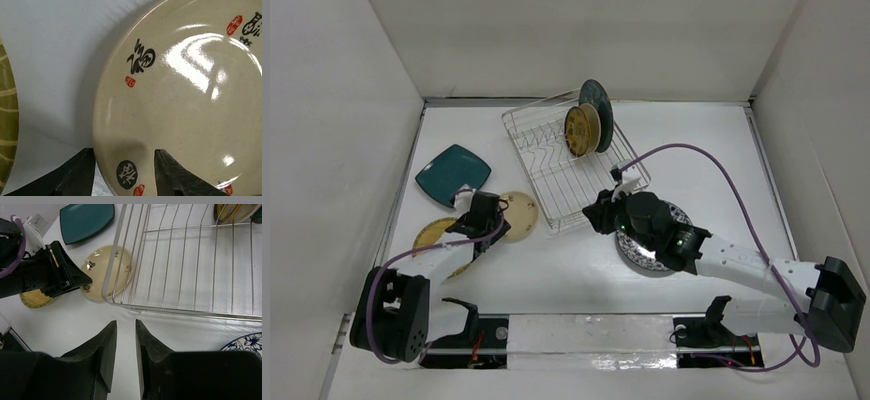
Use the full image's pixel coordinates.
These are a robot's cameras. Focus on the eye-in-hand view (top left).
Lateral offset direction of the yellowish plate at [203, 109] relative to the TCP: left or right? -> right
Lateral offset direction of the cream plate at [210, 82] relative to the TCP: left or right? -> right
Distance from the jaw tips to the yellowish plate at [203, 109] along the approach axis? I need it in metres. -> 0.030
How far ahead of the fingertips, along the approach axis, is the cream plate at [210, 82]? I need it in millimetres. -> 40
